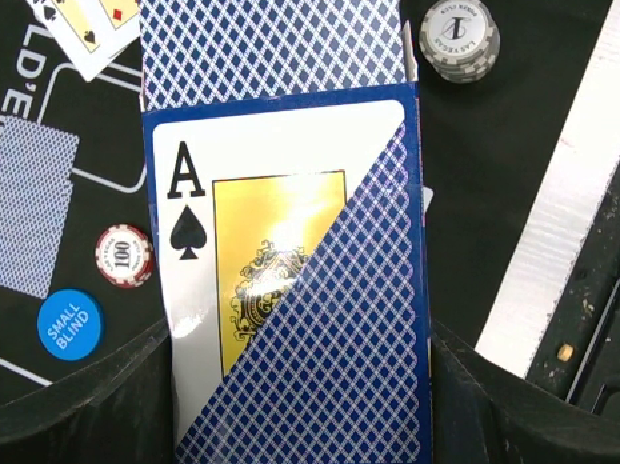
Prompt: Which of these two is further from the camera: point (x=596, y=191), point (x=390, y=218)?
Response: I think point (x=596, y=191).

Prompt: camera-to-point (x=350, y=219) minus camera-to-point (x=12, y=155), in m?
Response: Just about -0.272 m.

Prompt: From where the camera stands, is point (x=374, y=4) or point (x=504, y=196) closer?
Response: The nearer one is point (x=374, y=4).

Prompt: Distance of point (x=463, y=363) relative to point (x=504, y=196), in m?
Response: My estimate is 0.238 m.

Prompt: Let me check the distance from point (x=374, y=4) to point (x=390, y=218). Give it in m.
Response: The distance is about 0.049 m.

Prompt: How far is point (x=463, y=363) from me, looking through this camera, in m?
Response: Roughly 0.104 m from the viewpoint.

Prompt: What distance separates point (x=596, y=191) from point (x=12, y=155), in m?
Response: Approximately 0.399 m.

